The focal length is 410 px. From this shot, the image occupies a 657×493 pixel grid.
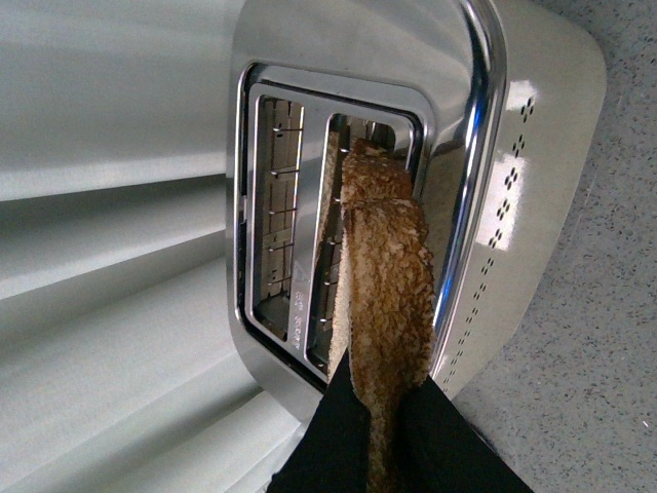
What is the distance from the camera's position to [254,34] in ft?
0.651

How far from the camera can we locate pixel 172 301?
0.318 m

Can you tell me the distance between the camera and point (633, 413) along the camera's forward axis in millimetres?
291

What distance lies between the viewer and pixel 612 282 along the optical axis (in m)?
0.278

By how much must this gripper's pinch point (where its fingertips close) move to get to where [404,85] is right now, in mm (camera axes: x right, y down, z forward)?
(20, -83, 49)

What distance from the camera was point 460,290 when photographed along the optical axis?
0.166 metres

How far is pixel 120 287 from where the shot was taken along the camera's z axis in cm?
30.6

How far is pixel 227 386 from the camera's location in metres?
0.448

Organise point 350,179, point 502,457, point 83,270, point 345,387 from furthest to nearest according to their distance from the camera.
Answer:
point 502,457 → point 83,270 → point 350,179 → point 345,387

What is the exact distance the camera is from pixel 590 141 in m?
0.243

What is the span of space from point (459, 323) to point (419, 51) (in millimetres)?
112

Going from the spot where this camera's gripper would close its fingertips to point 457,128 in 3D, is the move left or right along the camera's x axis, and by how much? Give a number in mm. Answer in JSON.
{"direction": "right", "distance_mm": 36}

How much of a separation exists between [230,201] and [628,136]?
0.820ft

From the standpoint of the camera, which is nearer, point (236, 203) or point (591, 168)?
point (236, 203)

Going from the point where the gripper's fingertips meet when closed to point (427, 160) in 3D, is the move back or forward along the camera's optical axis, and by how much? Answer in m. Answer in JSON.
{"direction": "forward", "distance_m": 0.049}

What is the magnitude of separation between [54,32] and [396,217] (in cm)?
27.6

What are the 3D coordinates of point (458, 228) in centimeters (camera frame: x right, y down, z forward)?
(4.8, -0.9, 15.1)

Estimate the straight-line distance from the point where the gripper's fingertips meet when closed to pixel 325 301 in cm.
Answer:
11.6

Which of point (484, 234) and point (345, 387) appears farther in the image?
point (484, 234)

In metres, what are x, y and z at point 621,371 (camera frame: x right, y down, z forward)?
(0.209, 0.085, 0.289)

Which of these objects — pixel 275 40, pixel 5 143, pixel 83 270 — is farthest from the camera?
pixel 83 270

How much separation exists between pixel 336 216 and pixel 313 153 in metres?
0.031

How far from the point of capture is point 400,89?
15.1 centimetres

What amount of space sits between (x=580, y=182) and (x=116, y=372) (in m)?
0.348

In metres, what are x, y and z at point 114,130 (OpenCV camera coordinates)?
(-0.140, -0.079, 0.265)

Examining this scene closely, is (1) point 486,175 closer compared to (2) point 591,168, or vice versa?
(1) point 486,175

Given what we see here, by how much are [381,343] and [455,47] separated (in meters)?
0.107
